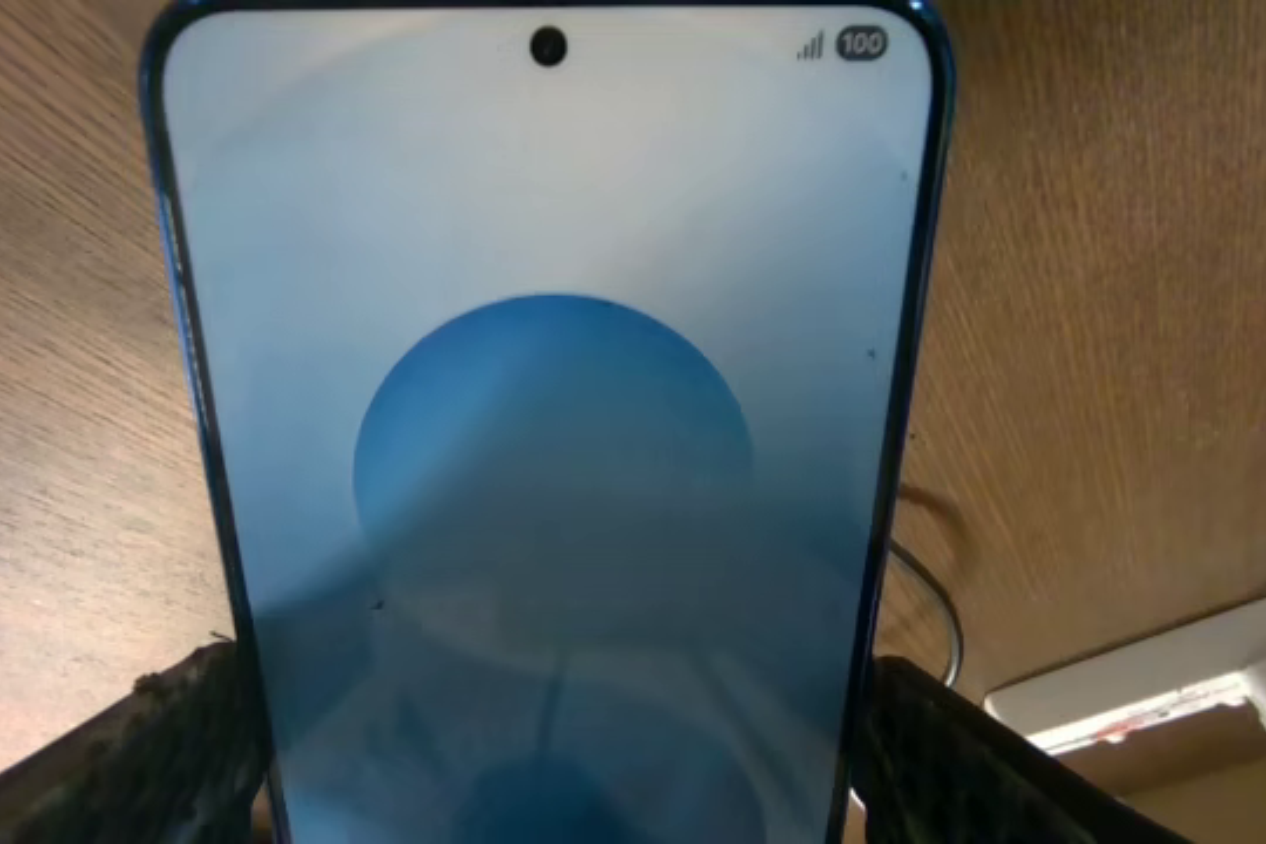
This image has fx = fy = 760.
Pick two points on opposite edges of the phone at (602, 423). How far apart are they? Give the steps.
True size ~ 7.2 cm
Edge pixels: (200, 423), (903, 423)
Size in the image = 903 - 200 = 703 px
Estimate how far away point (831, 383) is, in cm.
7.6
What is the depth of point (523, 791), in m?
0.098
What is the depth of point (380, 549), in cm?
8.3
